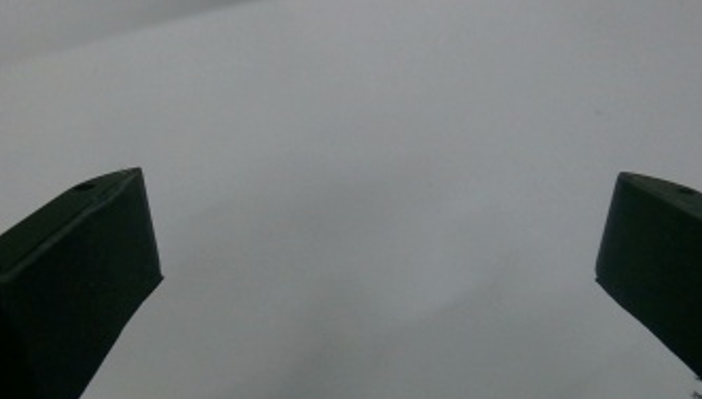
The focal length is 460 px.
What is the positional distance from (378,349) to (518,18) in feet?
0.649

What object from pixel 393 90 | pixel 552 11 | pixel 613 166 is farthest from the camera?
pixel 552 11

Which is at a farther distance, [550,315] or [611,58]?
[611,58]

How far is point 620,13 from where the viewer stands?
251mm

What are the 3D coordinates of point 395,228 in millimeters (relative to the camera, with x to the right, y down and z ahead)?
(16, 10, 161)

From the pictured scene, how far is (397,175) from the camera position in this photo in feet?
0.580

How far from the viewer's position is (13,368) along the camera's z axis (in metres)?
0.060

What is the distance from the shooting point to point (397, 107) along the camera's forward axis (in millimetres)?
201

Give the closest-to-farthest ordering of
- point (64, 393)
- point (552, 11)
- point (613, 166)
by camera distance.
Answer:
point (64, 393), point (613, 166), point (552, 11)

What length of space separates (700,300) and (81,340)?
96 millimetres

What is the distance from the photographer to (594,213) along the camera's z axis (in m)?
0.168

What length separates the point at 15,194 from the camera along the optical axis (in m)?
0.166

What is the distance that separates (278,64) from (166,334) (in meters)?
0.134

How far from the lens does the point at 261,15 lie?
24.2 cm

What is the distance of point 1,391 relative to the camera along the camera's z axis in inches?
2.40

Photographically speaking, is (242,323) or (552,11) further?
(552,11)

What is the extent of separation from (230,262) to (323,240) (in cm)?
3.2

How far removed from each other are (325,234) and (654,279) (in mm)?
100

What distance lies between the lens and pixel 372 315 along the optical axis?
14.1 centimetres

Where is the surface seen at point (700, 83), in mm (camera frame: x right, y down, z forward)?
(164, -54, 216)

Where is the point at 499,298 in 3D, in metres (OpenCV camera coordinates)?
(0.047, 0.031, 0.146)

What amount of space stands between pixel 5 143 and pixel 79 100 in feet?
0.109

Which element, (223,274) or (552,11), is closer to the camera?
(223,274)
